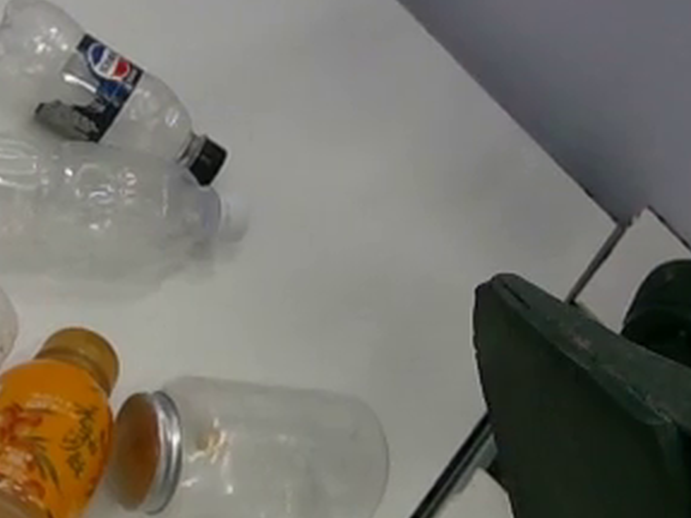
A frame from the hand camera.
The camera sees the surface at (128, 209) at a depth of 525 millimetres.
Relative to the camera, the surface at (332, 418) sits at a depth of 541 millimetres.
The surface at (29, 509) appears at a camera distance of 348 millimetres.
